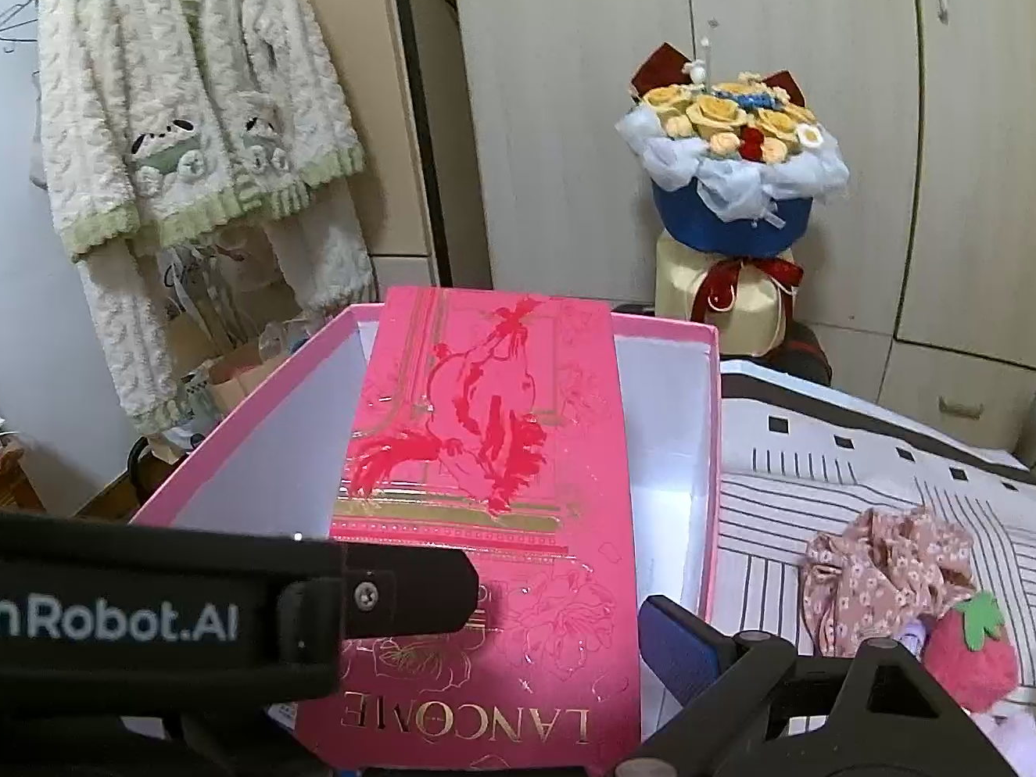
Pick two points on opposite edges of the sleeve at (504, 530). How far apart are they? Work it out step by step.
Actual size ≈ 8.2 cm
Edge pixels: (329, 524), (632, 535)
Size in the image = √((632 − 329)² + (535 − 524)²) = 303 px
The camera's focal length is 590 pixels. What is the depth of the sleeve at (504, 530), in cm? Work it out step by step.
Depth = focal length × actual size / size in the image = 590 × 8.2 / 303 = 16.0 cm
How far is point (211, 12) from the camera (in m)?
0.639
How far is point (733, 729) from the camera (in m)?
0.062
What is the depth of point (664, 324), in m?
0.262
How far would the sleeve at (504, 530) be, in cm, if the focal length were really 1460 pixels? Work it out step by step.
Depth = focal length × actual size / size in the image = 1460 × 8.2 / 303 = 39.5 cm
